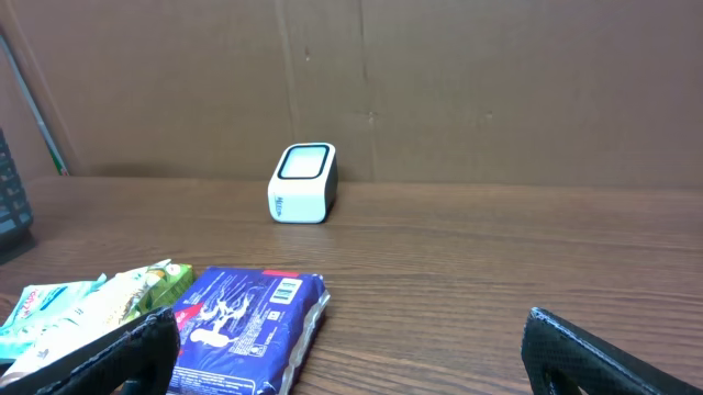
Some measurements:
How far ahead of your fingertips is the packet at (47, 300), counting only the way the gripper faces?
22.6 centimetres
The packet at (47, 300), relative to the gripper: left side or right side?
left
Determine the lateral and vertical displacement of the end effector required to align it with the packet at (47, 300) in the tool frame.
left by 32.7 centimetres, then down by 19.0 centimetres
